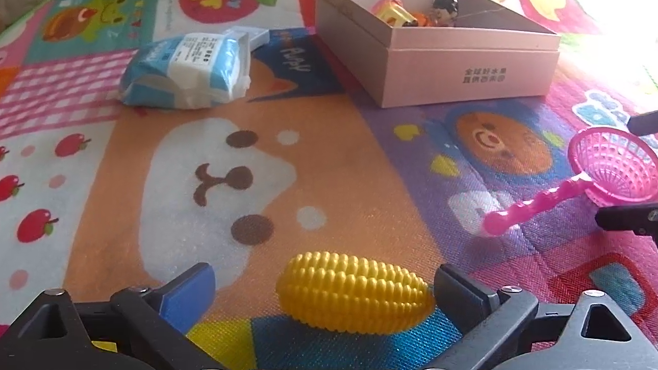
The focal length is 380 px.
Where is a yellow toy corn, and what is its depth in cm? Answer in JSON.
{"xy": [355, 293], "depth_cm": 12.6}
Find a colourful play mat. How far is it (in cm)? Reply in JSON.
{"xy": [245, 170], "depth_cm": 23.9}
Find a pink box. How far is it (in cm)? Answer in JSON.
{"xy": [434, 48], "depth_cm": 27.8}
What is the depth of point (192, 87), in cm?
27.6
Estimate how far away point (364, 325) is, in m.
0.127
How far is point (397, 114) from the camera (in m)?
0.295
